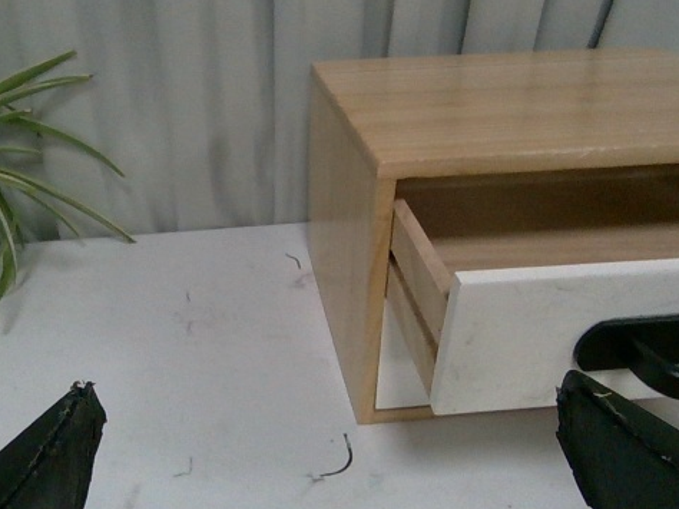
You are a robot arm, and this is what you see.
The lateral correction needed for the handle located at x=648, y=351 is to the right.
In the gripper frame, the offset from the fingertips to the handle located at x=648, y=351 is 16.0 cm to the right, 8.9 cm down and 11.5 cm forward.
